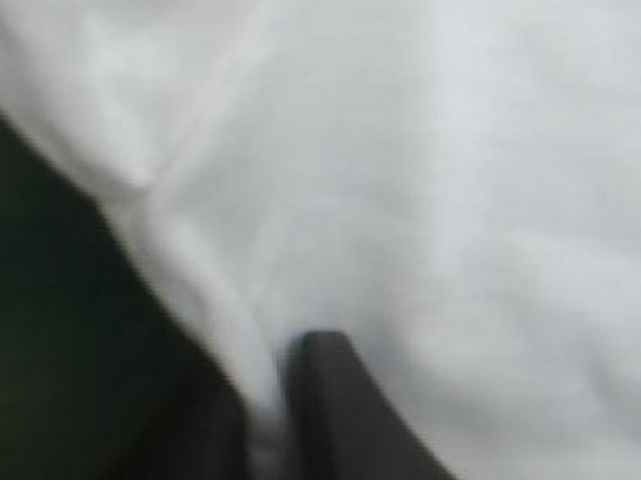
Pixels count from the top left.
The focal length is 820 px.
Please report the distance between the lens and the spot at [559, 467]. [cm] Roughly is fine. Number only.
13

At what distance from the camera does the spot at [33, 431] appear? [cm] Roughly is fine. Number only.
12

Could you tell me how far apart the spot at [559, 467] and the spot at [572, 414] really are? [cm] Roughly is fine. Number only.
1

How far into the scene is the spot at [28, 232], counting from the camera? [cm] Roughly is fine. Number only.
12

